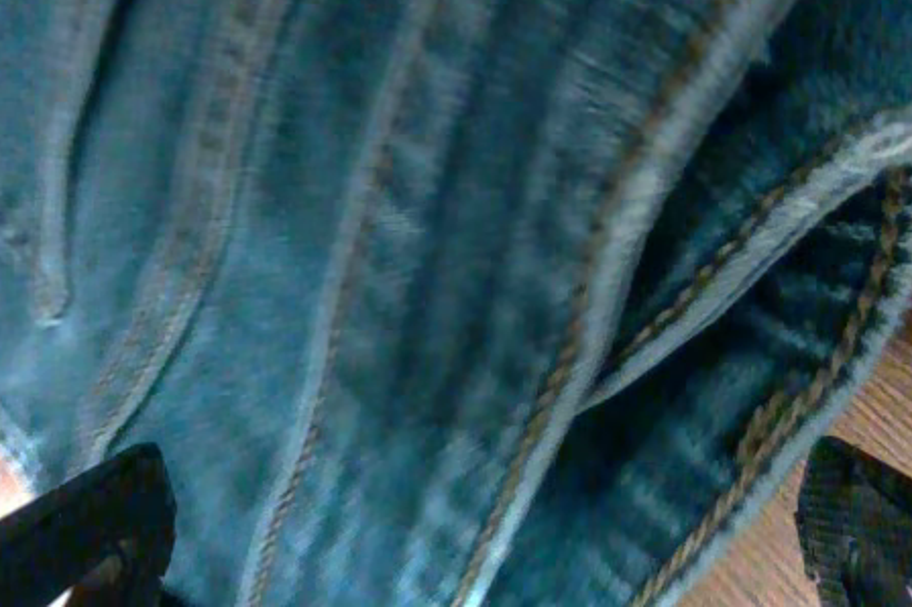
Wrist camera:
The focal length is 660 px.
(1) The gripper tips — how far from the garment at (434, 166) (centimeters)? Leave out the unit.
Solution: 4.7
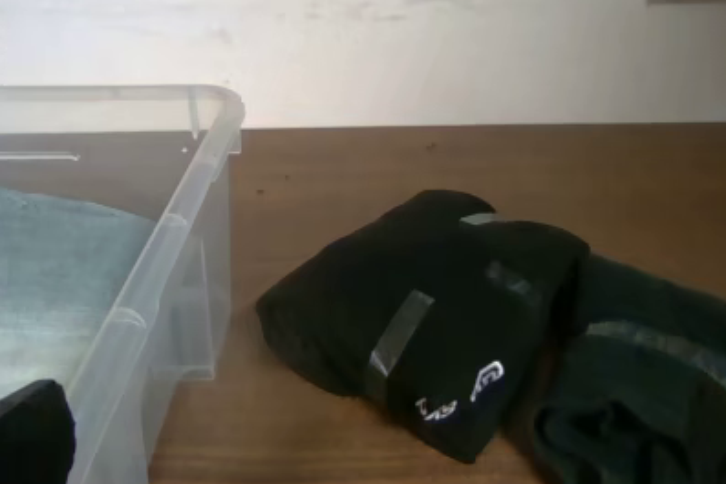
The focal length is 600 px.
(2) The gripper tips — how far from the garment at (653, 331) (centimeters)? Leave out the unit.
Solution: 26.5
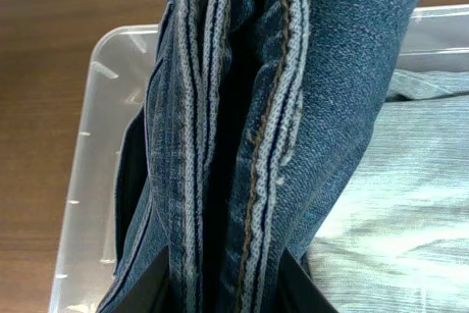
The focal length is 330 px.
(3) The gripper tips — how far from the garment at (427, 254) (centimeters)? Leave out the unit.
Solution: 22.0
